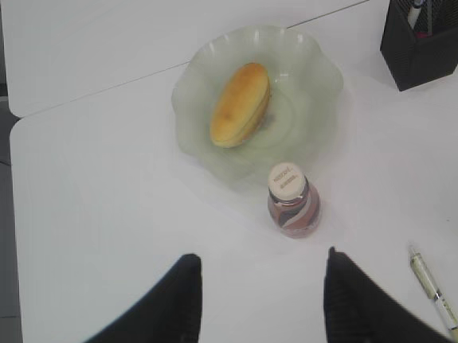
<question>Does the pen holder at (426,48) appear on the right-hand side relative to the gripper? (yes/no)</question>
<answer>yes</answer>
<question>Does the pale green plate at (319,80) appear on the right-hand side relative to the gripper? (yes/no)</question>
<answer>yes</answer>
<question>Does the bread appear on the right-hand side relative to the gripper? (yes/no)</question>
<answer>no</answer>
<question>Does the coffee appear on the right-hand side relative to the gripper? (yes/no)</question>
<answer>yes</answer>
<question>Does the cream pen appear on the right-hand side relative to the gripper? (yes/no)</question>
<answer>yes</answer>
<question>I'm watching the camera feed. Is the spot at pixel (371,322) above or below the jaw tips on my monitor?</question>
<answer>below</answer>
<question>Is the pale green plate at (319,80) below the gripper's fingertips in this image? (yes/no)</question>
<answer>no</answer>
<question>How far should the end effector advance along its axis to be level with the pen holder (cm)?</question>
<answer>~35.9 cm</answer>
